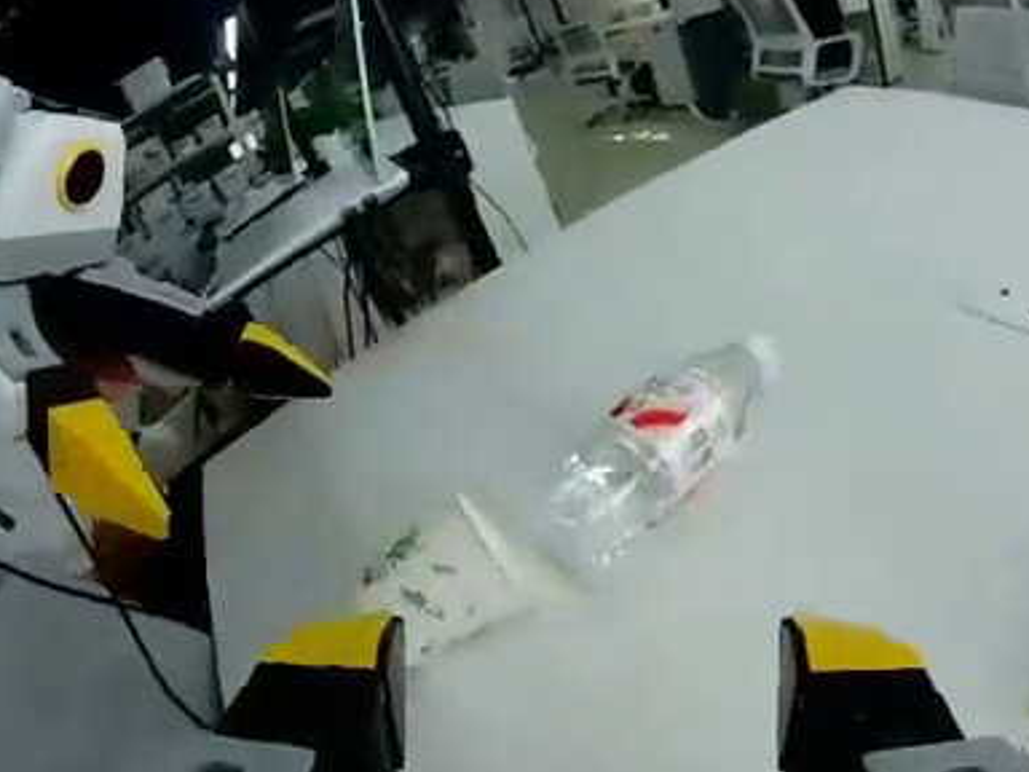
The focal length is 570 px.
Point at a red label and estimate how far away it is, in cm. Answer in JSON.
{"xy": [676, 416], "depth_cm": 28.6}
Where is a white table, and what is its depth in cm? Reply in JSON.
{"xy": [979, 172], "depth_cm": 49.5}
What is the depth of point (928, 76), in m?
2.977
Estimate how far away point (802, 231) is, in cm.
50.0
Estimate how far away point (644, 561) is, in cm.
28.2
